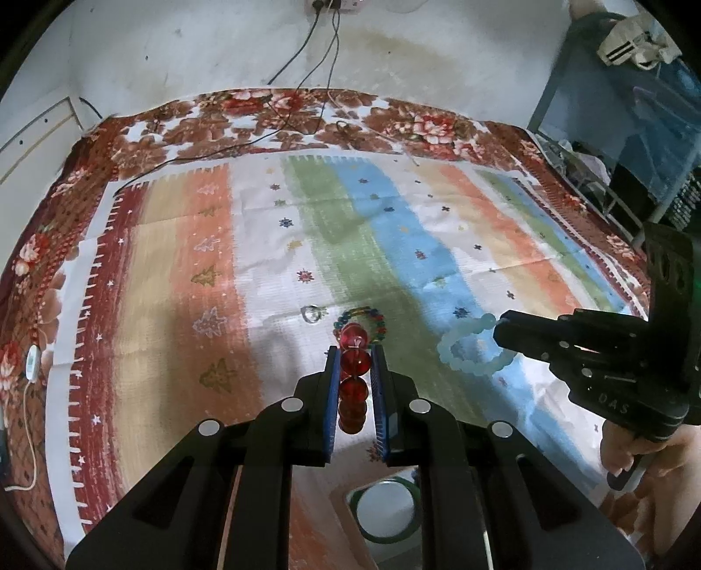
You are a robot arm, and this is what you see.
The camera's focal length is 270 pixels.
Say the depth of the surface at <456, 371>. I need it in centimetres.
approximately 31 centimetres
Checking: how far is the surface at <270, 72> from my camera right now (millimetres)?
approximately 674 millimetres
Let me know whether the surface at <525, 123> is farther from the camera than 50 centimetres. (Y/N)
Y
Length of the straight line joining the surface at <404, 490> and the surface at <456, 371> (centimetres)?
approximately 16 centimetres
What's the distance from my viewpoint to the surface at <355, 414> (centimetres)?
approximately 12 centimetres
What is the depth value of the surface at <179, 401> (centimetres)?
approximately 22 centimetres
